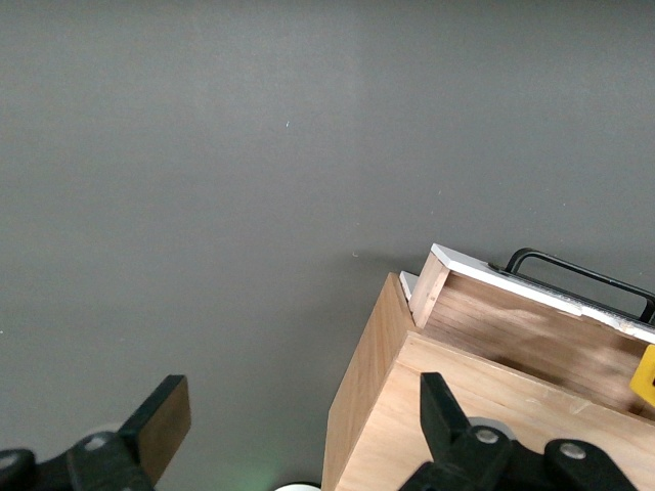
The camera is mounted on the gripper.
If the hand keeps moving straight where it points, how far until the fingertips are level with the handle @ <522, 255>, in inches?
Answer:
Still 9.5 inches.
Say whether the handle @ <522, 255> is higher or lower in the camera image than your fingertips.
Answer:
In the camera image, the handle @ <522, 255> appears higher than the fingertips.
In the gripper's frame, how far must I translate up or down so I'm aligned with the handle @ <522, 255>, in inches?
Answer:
It's 1.4 inches up in the gripper's frame.
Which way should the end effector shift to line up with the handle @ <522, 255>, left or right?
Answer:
That's right.
